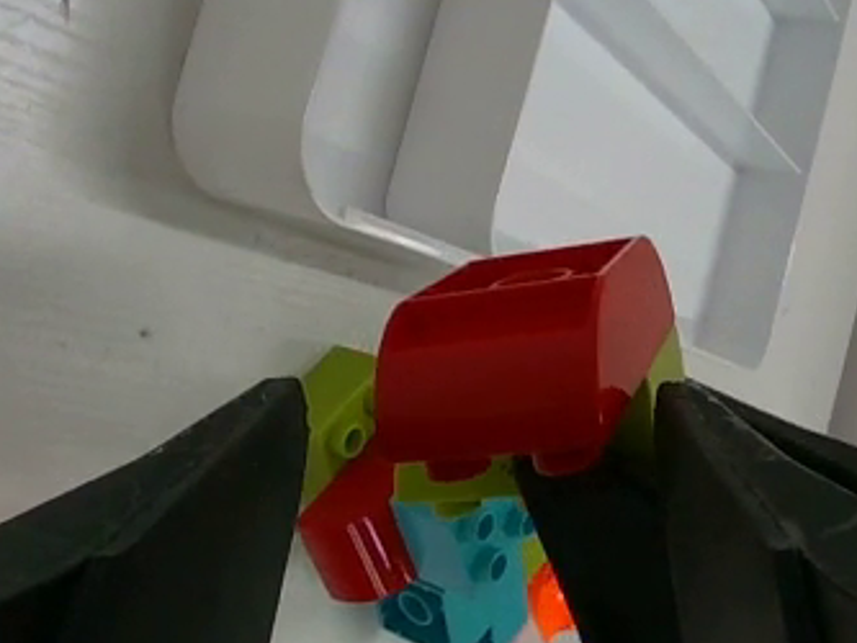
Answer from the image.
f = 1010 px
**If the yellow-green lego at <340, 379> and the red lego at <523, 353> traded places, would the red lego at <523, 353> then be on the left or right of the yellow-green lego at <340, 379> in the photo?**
left

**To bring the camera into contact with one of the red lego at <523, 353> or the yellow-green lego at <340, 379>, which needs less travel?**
the red lego

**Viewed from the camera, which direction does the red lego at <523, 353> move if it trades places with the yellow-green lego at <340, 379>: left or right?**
left

